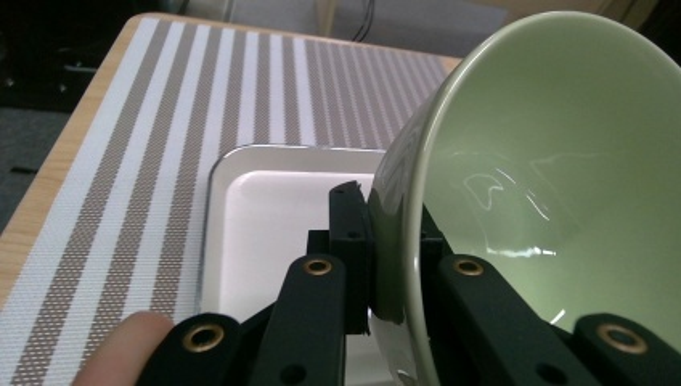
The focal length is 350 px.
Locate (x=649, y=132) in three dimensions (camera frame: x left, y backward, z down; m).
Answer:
(-0.116, -0.130, -0.023)

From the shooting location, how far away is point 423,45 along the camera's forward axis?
1798 mm

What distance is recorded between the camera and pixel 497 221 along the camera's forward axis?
0.165 metres

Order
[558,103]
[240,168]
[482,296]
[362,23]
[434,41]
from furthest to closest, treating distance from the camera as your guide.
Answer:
1. [434,41]
2. [362,23]
3. [240,168]
4. [558,103]
5. [482,296]

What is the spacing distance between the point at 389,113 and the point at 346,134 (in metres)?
0.053

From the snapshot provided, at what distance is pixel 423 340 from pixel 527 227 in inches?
4.83

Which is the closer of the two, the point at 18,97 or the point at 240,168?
the point at 240,168

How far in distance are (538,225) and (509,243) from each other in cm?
1.6

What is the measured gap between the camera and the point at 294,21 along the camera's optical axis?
1.705 m

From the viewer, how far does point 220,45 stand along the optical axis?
0.313 meters

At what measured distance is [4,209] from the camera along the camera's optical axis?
2.743 ft

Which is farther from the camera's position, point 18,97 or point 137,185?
point 18,97

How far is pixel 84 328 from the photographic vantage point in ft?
0.509

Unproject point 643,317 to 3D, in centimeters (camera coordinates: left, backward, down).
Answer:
(-11.5, -13.2, 4.7)

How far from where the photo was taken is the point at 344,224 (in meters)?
0.086

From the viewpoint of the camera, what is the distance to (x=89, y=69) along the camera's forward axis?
117.2 cm

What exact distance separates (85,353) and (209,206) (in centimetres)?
8.2

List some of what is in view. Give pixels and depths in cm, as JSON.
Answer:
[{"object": "tray", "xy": [265, 211], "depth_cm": 21.3}, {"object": "bowl", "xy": [553, 184], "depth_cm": 16.2}]
